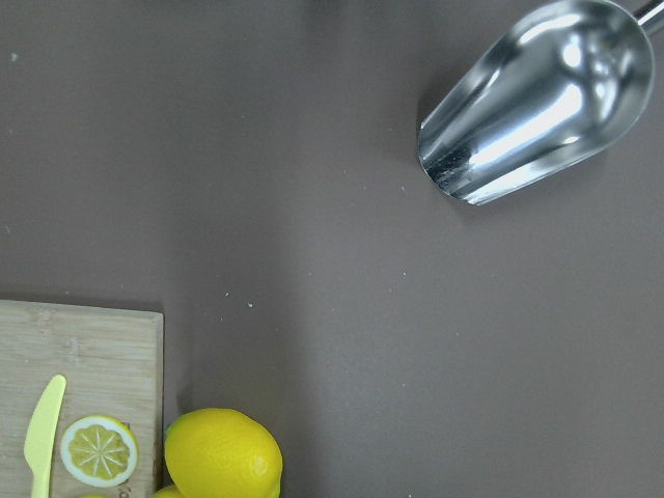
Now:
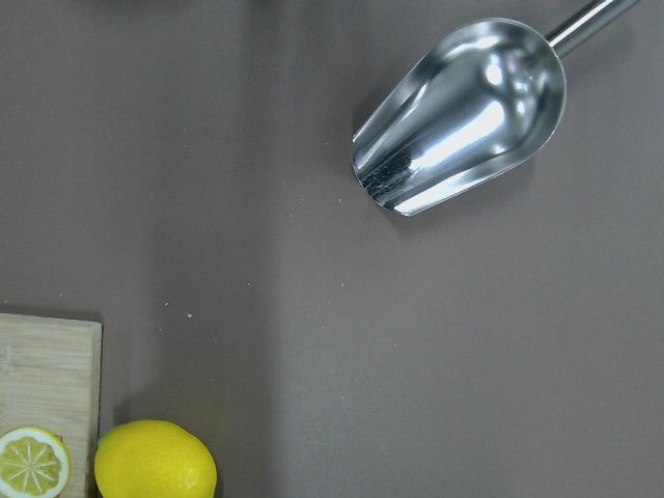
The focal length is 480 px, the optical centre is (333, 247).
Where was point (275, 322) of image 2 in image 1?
[336, 312]
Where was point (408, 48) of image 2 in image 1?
[476, 26]
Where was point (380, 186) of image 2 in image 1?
[445, 172]
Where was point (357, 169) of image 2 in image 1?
[422, 158]
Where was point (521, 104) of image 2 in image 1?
[600, 87]
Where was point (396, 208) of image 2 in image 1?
[463, 196]
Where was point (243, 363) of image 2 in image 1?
[304, 353]
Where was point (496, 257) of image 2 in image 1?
[564, 246]
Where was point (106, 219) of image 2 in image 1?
[165, 210]
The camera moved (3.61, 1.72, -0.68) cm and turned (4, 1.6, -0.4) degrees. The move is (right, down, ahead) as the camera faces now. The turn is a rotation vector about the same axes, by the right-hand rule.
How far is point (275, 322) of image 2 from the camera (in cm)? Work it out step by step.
In image 1: (336, 312)
Lens distortion: small
Corrected for the turn = (336, 312) rotated by (-4, -1.6, 0.4) degrees = (322, 347)
Disparity in x = 322 - 275 = 47 px
Pixels from centre = 322 - 333 = -11 px
Depth = (focal length * move right - pixels from centre * move ahead) / disparity = (480 * 3.61 - (-11) * (-0.68)) / 47 = (1732.8 - 7.48) / 47 = 1725.32 / 47 = 36.7 cm
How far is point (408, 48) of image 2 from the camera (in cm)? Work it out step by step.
In image 1: (476, 26)
Lens distortion: small
Corrected for the turn = (476, 26) rotated by (-4, -1.6, 0.4) degrees = (459, 68)
Disparity in x = 459 - 408 = 51 px
Pixels from centre = 459 - 333 = 126 px
Depth = (focal length * move right - pixels from centre * move ahead) / disparity = (480 * 3.61 - 126 * (-0.68)) / 51 = (1732.8 - (-85.68)) / 51 = 1818.48 / 51 = 35.7 cm
